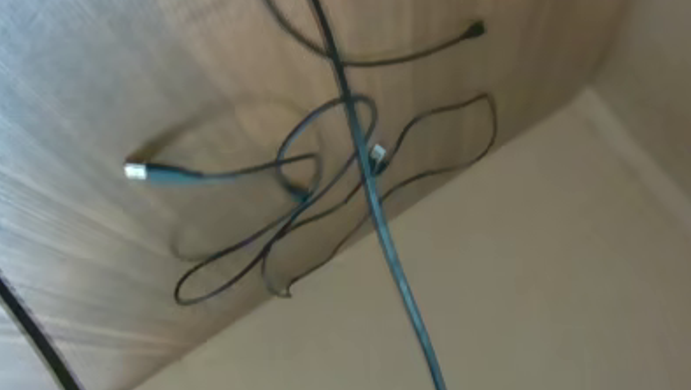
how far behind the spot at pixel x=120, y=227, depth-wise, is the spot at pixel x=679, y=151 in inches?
9.5 inches, approximately.
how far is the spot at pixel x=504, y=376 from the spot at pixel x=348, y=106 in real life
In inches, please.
Somewhere around 15.8 inches.
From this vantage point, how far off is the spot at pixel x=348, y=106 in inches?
I'd estimate 18.0 inches.
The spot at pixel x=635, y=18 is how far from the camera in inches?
I'd say 23.6 inches.
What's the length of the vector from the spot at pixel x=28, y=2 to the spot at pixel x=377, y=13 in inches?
Straight line: 8.3 inches.
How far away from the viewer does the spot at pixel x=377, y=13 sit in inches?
The spot at pixel x=377, y=13 sits about 15.1 inches away.
